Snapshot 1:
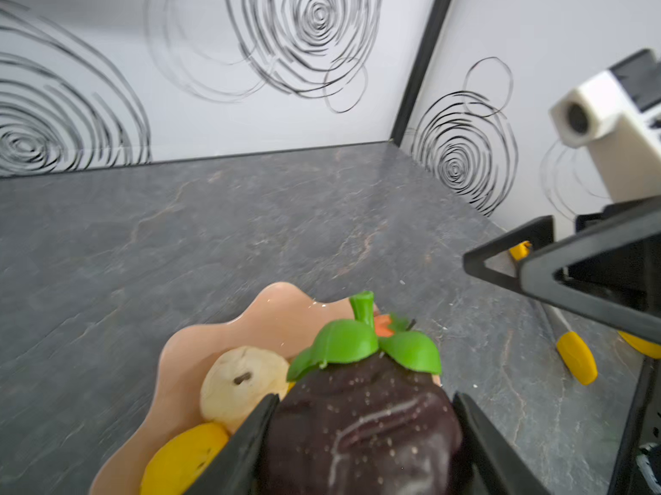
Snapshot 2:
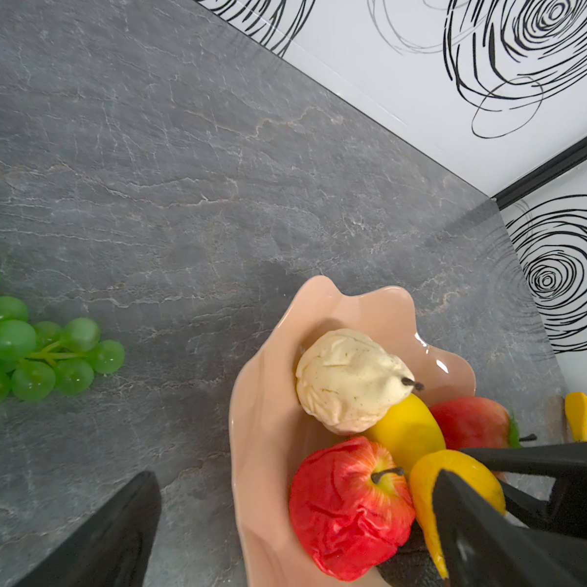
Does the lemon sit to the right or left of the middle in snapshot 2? Right.
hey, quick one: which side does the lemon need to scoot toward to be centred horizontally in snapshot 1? Right.
